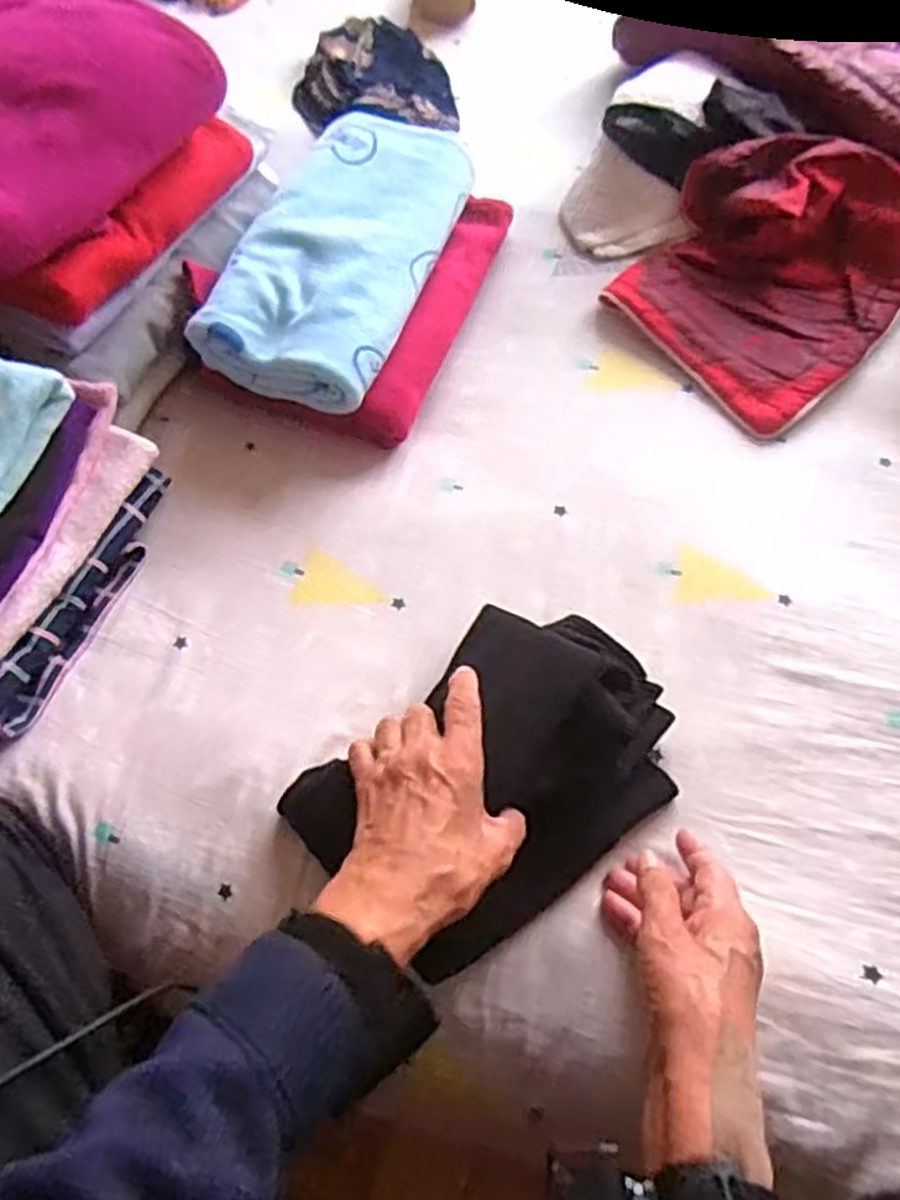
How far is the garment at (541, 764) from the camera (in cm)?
53.1
